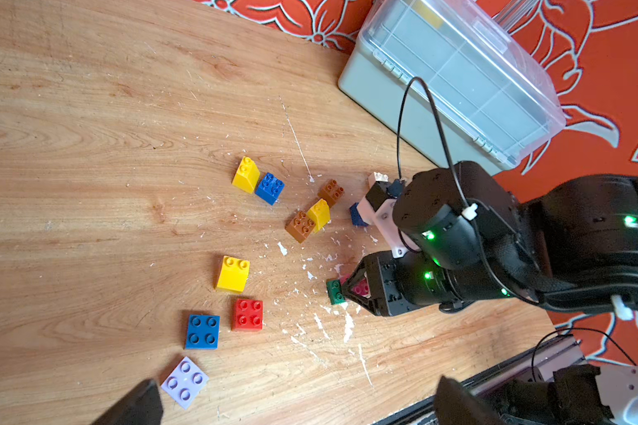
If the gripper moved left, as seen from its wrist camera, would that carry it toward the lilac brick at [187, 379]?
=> yes
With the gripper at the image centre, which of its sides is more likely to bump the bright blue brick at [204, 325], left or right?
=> left
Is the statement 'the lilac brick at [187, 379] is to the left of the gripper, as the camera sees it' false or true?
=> true
